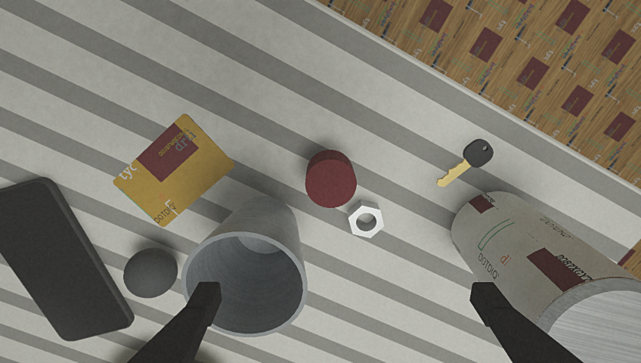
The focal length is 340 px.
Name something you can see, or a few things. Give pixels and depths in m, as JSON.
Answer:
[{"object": "nut", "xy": [369, 226], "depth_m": 0.275}, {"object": "can", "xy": [552, 277], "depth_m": 0.174}, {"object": "ball", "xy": [150, 272], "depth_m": 0.256}, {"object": "key", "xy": [470, 159], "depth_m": 0.259}, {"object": "phone", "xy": [59, 262], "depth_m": 0.284}, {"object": "cylinder", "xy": [330, 179], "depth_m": 0.239}]

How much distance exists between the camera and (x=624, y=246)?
0.29m

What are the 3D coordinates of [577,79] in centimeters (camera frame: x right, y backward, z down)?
(81.1, -105.9, -32.0)

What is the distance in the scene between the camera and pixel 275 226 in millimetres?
215

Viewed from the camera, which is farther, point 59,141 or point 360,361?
point 360,361

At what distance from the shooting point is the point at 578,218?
0.921 ft

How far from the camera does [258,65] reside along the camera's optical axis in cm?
23.9

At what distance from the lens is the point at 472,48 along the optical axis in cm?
102.7

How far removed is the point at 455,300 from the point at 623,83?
1.20 m

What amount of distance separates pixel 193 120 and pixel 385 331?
0.25 meters

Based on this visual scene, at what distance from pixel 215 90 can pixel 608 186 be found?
0.32 metres

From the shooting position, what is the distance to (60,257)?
282mm

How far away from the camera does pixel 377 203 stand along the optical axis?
0.28m

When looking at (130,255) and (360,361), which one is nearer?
(130,255)

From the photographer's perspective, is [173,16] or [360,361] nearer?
[173,16]

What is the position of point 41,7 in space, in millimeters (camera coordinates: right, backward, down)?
(-188, -226, -117)

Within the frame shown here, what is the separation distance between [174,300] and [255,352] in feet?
0.31

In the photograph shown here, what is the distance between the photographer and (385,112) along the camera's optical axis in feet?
0.82
